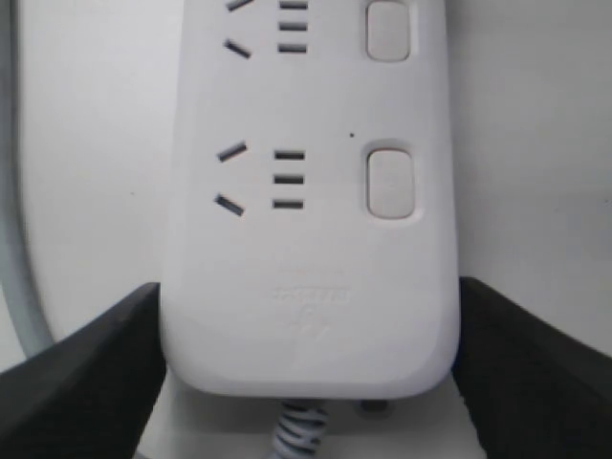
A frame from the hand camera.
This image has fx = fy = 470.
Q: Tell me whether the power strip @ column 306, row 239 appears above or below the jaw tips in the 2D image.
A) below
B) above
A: B)
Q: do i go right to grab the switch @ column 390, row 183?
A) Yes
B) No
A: A)
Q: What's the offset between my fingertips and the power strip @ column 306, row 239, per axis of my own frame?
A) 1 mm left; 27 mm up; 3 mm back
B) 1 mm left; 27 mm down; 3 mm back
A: A)
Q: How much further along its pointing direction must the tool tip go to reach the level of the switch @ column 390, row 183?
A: 6 mm
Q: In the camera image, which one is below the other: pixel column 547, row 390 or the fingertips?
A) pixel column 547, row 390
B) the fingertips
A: A)
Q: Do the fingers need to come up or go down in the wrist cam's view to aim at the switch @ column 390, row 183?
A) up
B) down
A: A)
